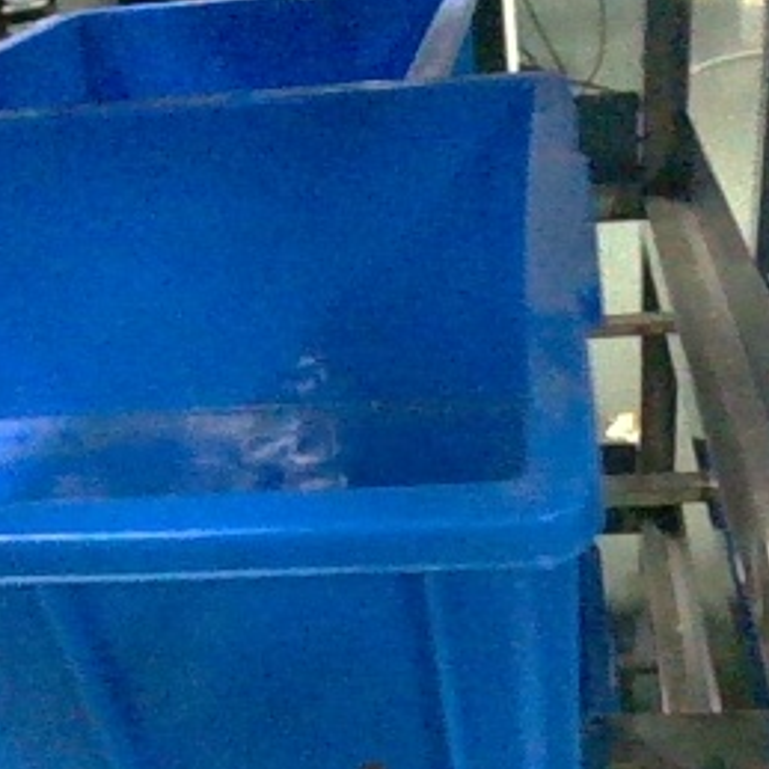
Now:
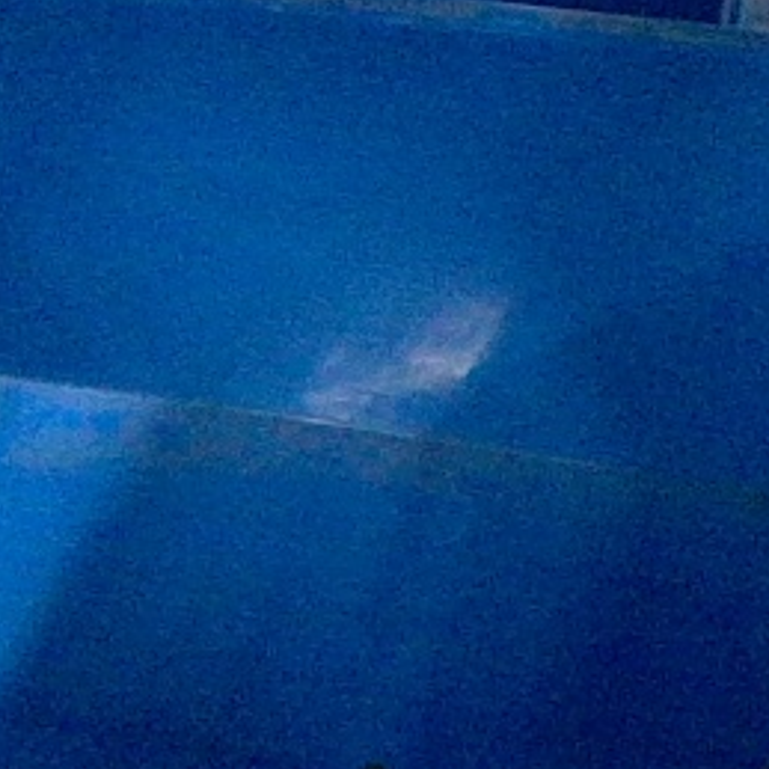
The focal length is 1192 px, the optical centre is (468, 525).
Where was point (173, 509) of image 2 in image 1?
[76, 476]
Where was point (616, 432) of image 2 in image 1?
[377, 373]
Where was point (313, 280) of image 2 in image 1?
[152, 302]
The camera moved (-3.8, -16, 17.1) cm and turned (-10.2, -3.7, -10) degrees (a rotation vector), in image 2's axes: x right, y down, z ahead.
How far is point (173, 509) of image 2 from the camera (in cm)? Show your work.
Match in image 1: (76, 476)
Lens distortion: small
With the camera's turn undone = (76, 476) rotated by (10.2, 3.7, 10) degrees = (183, 201)
Disparity in y = 201 - 509 = -308 px
Pixels from centre = 201 - 525 = -324 px
Depth = (focal length · move down - pixels from centre · move ahead) / disparity = (1192 · (-16) - (-324) · 17.1) / (-308) = (-19072 - (-5540.4)) / (-308) = -13531.6 / (-308) = 43.9 cm
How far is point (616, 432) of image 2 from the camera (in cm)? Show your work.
Match in image 1: (377, 373)
Lens distortion: small
With the camera's turn undone = (377, 373) rotated by (10.2, 3.7, 10) degrees = (500, 144)
Disparity in y = 144 - 432 = -288 px
Pixels from centre = 144 - 525 = -381 px
Depth = (focal length · move down - pixels from centre · move ahead) / disparity = (1192 · (-16) - (-381) · 17.1) / (-288) = (-19072 - (-6515.1)) / (-288) = -12556.9 / (-288) = 43.6 cm
